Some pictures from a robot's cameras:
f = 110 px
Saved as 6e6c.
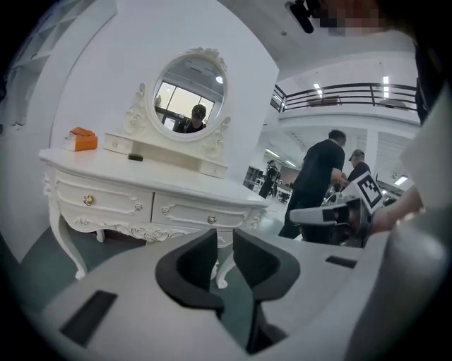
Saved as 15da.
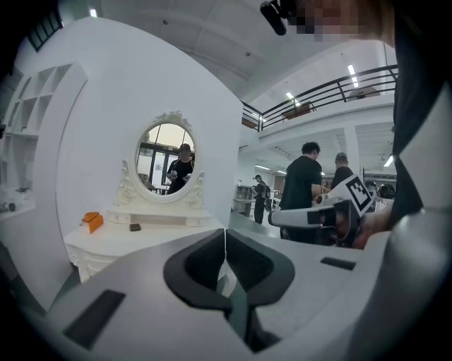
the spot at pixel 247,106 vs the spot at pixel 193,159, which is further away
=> spot at pixel 247,106
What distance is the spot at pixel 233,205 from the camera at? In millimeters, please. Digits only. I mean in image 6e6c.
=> 412
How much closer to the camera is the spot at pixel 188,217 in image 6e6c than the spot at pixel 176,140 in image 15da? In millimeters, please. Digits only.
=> 446
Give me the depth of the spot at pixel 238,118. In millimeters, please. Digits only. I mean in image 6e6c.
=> 750
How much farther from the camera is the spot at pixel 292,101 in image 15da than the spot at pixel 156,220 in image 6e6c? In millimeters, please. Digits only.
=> 2209
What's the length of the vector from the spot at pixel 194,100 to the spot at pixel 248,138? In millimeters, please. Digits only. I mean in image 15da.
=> 2616
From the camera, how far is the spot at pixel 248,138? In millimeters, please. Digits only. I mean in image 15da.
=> 3154
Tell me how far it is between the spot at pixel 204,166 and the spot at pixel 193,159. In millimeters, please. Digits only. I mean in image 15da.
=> 109
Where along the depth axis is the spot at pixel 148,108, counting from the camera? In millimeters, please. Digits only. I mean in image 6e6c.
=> 471
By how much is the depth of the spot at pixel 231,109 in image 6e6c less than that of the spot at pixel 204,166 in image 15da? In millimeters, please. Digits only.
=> 197
